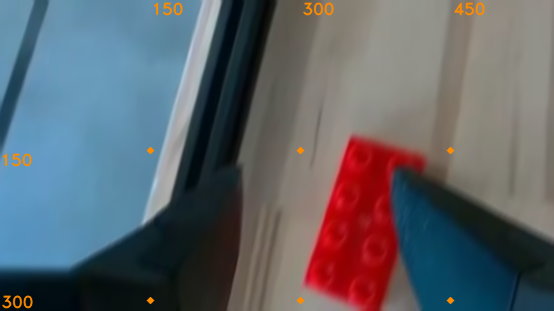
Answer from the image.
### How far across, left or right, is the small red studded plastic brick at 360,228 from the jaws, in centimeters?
Close to 1.9 cm to the right.

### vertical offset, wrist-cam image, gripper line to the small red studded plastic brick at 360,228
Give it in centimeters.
I'd say 4.4 cm down.

